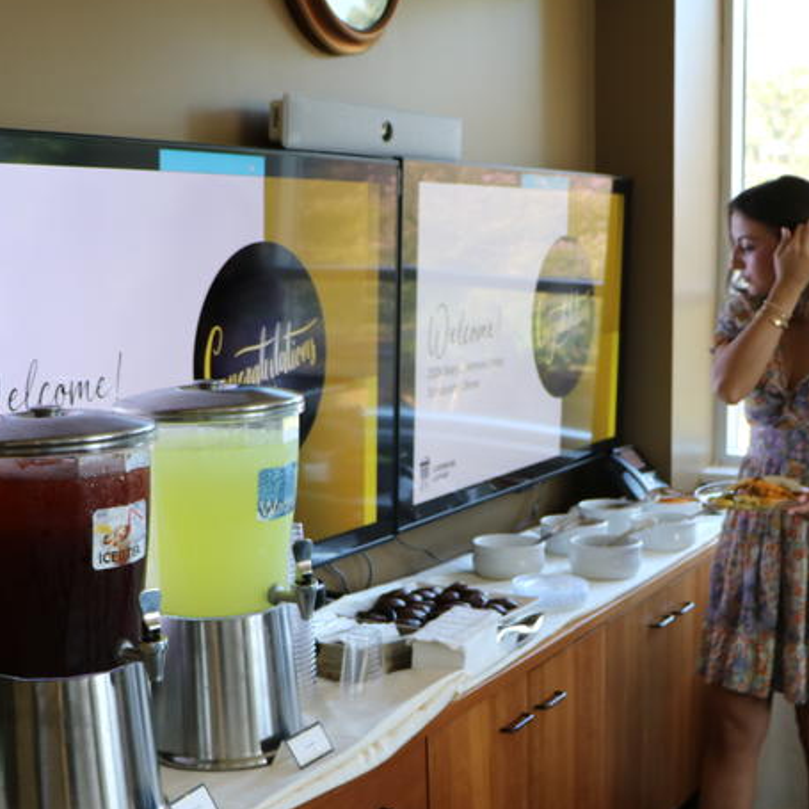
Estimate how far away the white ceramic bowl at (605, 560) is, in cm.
292.2
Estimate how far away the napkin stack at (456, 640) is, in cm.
224.8
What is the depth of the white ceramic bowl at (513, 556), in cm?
288.7
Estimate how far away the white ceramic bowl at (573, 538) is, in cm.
318.8
